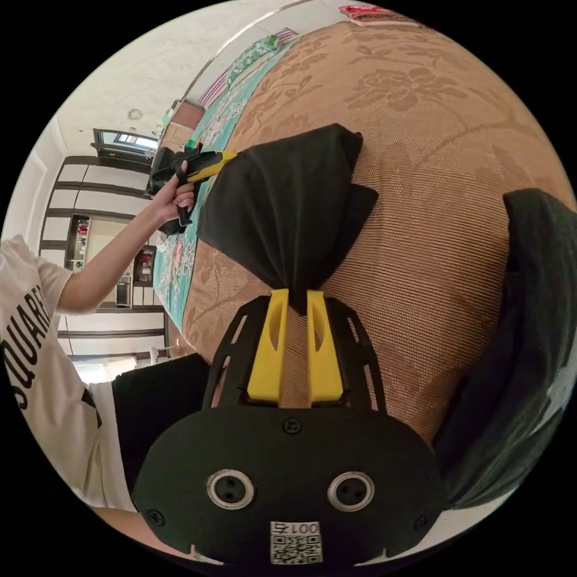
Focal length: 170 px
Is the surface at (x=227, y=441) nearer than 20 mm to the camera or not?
No
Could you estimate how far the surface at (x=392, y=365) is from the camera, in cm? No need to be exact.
It's roughly 12 cm from the lens.
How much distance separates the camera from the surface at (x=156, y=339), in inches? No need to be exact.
It's about 108 in away.
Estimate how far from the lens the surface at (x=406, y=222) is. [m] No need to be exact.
The depth is 0.12 m.
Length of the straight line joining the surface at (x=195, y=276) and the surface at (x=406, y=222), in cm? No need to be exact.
~45 cm
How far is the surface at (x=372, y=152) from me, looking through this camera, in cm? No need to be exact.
Around 13 cm.
